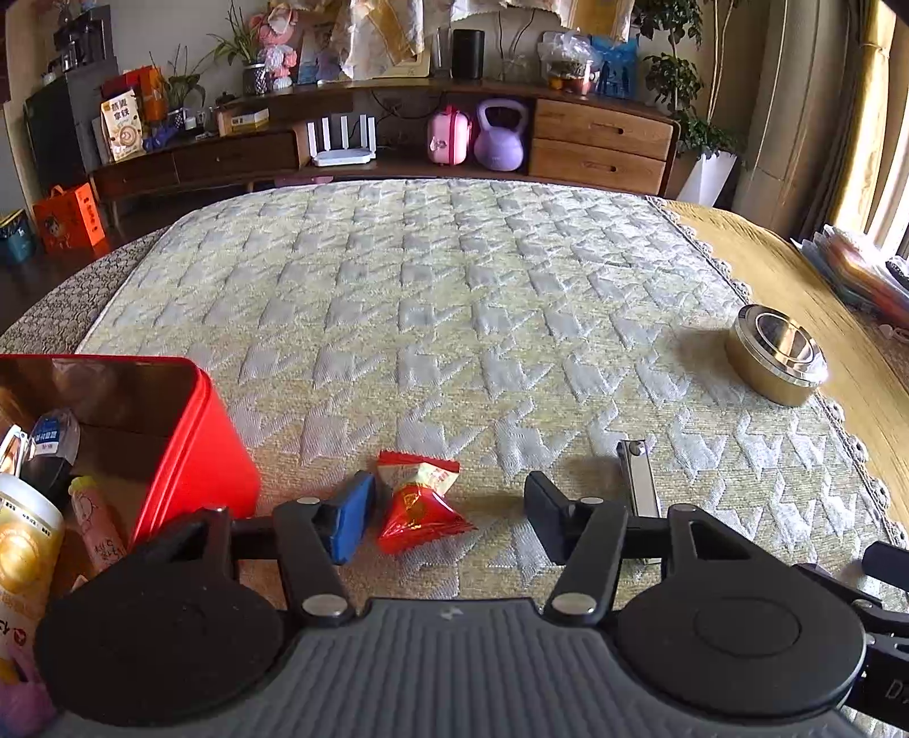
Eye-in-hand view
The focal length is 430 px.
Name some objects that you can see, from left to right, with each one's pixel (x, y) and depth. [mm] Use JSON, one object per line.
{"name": "orange paper bag", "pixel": [153, 93], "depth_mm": 1275}
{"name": "red box", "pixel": [159, 440], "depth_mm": 165}
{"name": "white wifi router", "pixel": [345, 155], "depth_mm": 1434}
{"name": "red candy wrapper", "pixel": [418, 513], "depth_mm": 138}
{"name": "pink toy suitcase", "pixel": [449, 131], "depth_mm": 1287}
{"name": "black cylindrical speaker", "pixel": [467, 45], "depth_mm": 1226}
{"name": "purple kettlebell", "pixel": [497, 149], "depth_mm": 1306}
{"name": "silver nail clipper", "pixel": [633, 455], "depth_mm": 170}

